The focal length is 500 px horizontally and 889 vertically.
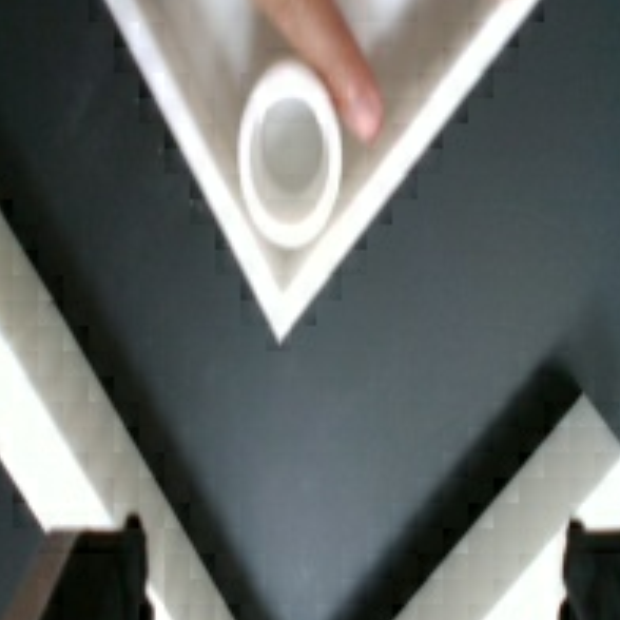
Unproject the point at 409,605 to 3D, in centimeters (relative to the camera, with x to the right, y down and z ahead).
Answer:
(4.2, 7.0, 21.0)

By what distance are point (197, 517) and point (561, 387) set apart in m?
0.15

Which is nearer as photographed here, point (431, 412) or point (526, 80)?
point (526, 80)

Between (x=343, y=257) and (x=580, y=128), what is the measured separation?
0.09m

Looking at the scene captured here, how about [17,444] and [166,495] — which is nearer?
[17,444]

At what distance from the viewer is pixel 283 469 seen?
0.20 m

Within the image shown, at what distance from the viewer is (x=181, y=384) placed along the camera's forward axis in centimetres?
19.8

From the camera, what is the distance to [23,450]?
173 millimetres

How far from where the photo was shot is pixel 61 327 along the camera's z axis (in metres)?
0.19

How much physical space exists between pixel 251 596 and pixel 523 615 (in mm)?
108

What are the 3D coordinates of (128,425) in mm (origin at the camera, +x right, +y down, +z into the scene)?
(-72, 26, 200)

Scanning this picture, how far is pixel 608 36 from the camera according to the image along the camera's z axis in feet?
0.58

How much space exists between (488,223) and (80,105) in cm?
15.1

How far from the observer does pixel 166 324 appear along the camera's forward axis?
19.4 centimetres

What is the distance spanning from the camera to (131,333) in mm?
194

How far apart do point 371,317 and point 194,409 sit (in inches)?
2.88

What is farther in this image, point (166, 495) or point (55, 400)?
point (166, 495)

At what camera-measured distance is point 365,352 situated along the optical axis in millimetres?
197

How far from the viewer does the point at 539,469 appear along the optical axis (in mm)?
193

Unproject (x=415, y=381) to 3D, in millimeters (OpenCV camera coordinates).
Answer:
(42, 16, 199)

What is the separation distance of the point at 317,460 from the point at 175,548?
0.191 feet
